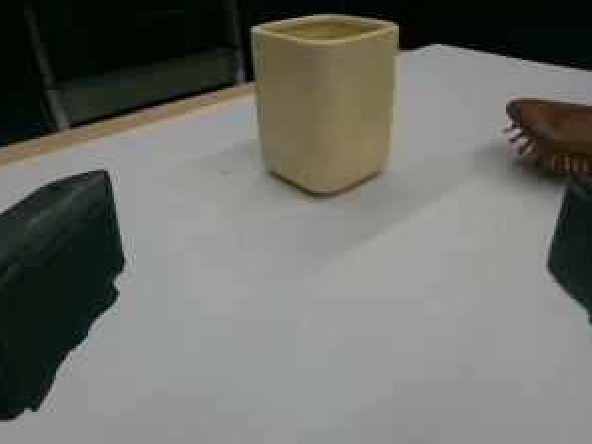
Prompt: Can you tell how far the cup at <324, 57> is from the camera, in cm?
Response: 25.8 centimeters.

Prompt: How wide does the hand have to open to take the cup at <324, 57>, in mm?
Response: 95 millimeters.

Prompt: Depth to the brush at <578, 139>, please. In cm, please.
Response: 30.7 centimeters.

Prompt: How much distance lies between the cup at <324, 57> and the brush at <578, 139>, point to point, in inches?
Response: 7.7 inches.

